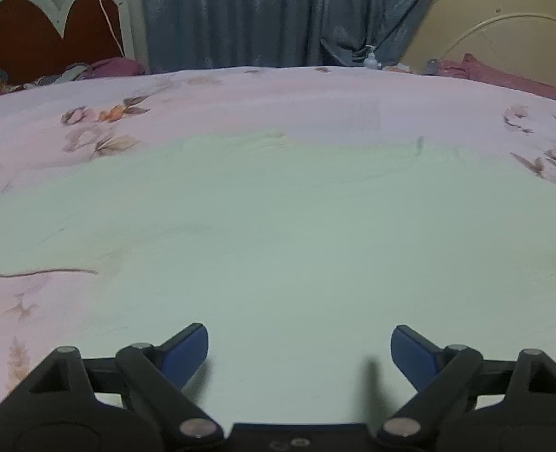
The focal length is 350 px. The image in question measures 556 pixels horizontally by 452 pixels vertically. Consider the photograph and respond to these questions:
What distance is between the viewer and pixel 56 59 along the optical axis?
132.2 cm

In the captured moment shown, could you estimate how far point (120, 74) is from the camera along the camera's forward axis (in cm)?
132.4

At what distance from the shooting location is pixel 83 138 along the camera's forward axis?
34.7 cm

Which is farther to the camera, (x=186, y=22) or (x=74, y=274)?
(x=186, y=22)

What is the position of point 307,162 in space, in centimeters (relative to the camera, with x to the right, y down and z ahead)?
(2.7, -5.9, 31.6)

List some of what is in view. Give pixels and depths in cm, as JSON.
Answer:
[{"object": "bed", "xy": [263, 95], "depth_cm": 41.7}]

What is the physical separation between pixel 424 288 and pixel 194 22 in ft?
4.94

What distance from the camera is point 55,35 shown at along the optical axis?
1.24 meters

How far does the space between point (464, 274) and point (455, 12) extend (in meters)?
1.58

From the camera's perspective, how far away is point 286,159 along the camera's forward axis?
319 millimetres

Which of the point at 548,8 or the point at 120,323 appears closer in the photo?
the point at 120,323

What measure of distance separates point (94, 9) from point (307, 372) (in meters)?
1.74

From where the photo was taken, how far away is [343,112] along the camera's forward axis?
38.9 cm

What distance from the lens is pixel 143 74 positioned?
1.44 m

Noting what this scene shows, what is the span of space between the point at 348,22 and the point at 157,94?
1.25m

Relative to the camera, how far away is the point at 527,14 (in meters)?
1.12

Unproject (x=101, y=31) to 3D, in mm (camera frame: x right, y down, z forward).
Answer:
(-842, -916, 1276)

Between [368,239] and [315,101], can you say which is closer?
[368,239]
